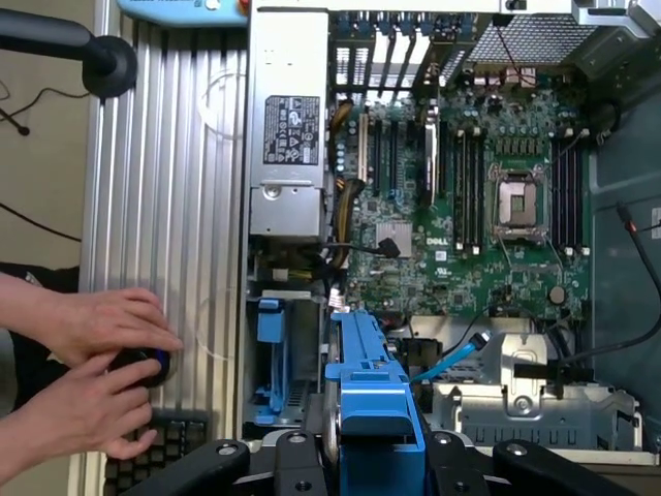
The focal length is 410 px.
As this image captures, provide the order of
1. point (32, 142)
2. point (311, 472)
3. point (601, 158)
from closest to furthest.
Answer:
1. point (311, 472)
2. point (601, 158)
3. point (32, 142)

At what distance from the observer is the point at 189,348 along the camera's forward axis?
53.5 cm

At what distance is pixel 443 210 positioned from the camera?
517mm

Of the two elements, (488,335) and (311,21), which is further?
(488,335)

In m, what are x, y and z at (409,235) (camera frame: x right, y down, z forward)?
(0.099, -0.022, 0.506)

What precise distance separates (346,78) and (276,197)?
0.218 m

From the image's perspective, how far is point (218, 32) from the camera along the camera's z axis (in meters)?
0.554

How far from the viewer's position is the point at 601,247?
1.607 ft

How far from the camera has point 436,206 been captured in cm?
51.7

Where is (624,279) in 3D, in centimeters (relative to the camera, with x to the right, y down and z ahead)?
(32.8, 3.0, 44.8)

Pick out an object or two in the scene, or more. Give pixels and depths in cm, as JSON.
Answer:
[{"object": "drive bays", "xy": [515, 397], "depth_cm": 42.3}]

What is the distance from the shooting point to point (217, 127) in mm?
548

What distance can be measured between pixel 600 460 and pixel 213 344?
0.437 m

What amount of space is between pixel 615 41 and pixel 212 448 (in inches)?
20.15

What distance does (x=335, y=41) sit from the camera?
1.366 ft

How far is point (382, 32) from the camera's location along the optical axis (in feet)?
1.330

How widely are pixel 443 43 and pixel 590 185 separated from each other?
0.879ft

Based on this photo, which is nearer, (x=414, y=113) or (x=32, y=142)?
(x=414, y=113)
